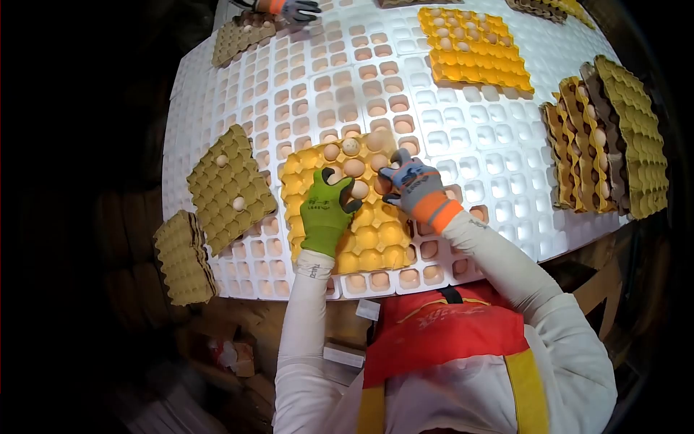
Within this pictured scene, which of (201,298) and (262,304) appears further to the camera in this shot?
(262,304)

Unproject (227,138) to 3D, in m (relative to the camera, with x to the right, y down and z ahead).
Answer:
(-0.356, -0.211, 0.559)

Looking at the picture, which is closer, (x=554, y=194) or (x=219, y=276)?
(x=554, y=194)

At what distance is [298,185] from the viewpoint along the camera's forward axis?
510 millimetres

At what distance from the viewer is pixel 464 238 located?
0.298 m

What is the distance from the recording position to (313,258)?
0.356m

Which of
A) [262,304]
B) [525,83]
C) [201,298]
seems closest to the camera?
[525,83]

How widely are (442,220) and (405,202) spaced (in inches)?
2.85

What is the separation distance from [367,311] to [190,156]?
1265 mm

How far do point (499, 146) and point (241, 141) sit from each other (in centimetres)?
67.5

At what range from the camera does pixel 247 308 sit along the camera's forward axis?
4.910 feet

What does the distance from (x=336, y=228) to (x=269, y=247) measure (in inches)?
11.06

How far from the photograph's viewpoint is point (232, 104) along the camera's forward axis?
610 mm

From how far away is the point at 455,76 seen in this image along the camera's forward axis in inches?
16.54

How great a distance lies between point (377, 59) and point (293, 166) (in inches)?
14.26

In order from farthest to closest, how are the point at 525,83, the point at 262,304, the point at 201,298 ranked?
the point at 262,304, the point at 201,298, the point at 525,83

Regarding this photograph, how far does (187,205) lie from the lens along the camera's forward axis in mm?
658

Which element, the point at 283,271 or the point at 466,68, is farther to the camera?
the point at 283,271

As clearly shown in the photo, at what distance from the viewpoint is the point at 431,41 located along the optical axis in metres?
0.437

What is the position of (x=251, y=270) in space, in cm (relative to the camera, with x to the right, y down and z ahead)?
(-27.6, 17.2, 57.6)

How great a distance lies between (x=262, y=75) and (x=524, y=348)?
0.868m

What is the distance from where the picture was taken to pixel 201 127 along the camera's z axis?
0.649 metres

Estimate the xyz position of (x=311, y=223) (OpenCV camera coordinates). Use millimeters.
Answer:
(-65, 23, 385)
